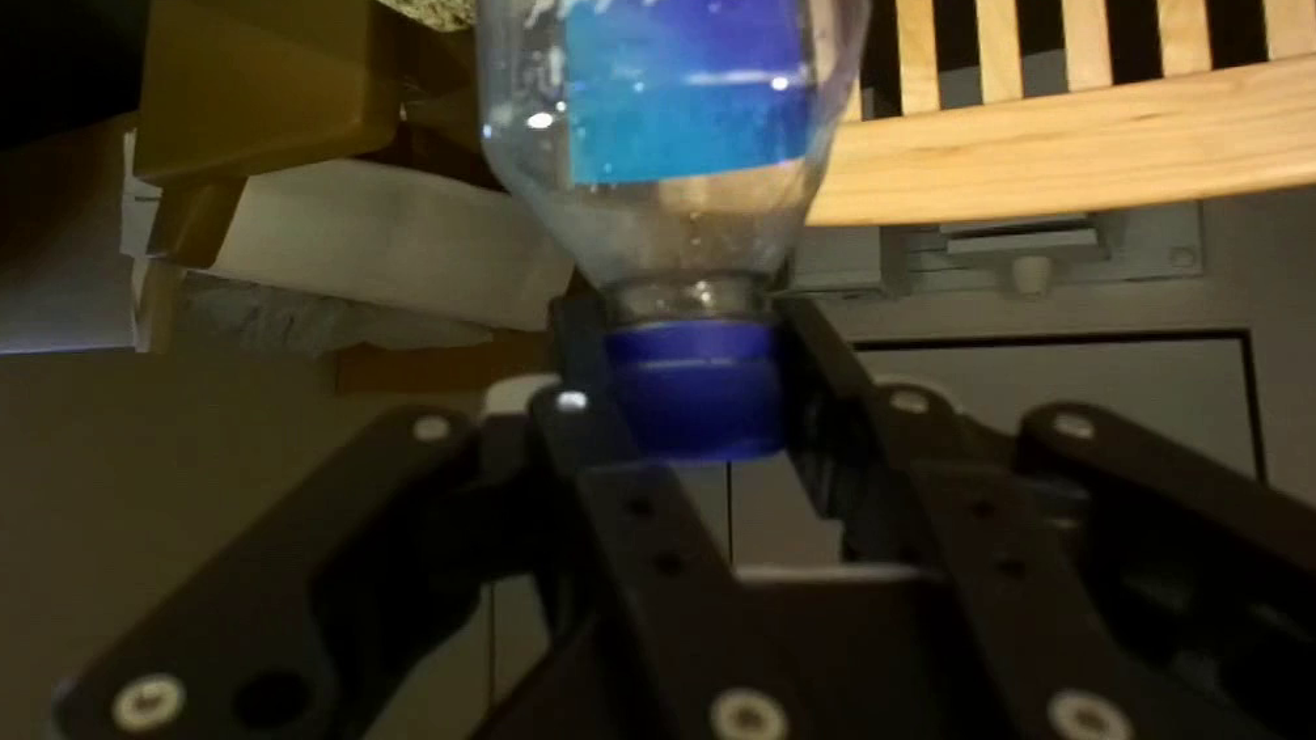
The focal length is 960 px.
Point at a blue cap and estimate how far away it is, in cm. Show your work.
Location: (695, 371)
Opposite edges: (688, 322), (702, 460)
Apparent span = sqrt((702 - 688)**2 + (460 - 322)**2) = 139 px
Physical span ~ 2.2 cm
Distance = focal length * physical span / apparent span = 960 * 2.2 / 139 = 15.2 cm
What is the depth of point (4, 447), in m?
3.265
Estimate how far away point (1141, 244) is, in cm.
271.8
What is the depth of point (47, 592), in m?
3.350
